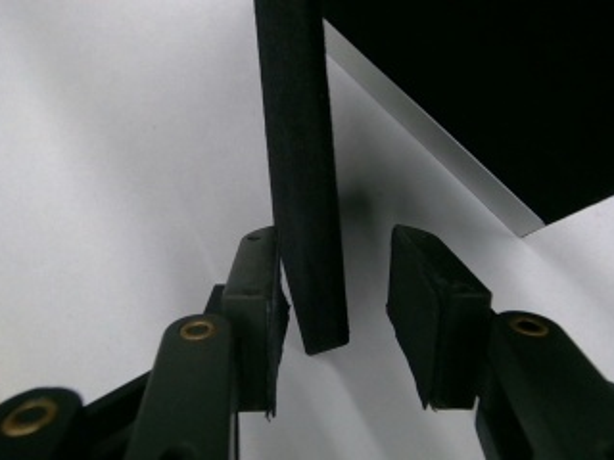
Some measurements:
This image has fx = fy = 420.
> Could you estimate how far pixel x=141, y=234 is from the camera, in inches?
6.2 inches.
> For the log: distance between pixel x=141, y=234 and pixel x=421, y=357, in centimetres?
11.6 centimetres.
